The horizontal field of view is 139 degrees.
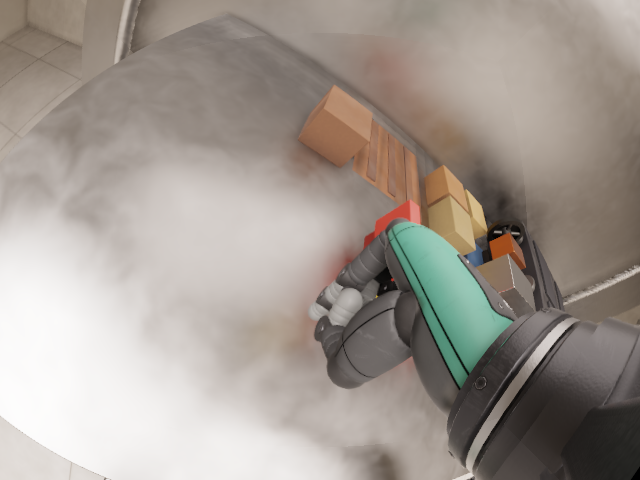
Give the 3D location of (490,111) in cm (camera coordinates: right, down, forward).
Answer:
(42.2, -31.8, 50.4)

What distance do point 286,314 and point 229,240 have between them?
0.301 ft

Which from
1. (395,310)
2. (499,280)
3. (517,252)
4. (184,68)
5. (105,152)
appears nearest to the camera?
(395,310)

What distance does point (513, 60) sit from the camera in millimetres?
380

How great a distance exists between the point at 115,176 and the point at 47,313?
142mm

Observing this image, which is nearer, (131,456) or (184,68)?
(131,456)

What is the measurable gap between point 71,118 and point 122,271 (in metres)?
0.196

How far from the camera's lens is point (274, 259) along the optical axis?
0.881 ft

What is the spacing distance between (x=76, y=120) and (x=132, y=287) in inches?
8.12

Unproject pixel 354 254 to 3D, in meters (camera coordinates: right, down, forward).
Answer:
(0.044, 0.019, 0.338)

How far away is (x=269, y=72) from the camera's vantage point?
1.323 ft

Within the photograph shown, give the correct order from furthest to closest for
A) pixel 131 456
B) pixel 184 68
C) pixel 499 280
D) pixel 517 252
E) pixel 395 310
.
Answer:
pixel 517 252, pixel 499 280, pixel 184 68, pixel 131 456, pixel 395 310

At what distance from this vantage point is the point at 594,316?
4.031 ft

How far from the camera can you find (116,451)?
11.2 centimetres

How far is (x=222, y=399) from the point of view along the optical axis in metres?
0.183

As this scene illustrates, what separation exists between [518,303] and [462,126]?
445 millimetres

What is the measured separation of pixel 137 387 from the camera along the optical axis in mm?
148

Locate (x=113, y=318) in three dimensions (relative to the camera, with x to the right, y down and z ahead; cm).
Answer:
(-16.4, 6.2, 15.8)

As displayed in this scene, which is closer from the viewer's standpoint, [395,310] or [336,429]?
[395,310]

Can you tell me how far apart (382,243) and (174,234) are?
0.184 meters

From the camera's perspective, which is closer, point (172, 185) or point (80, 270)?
point (80, 270)

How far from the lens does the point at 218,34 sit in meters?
0.374

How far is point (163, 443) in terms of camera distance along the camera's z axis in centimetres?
13.8
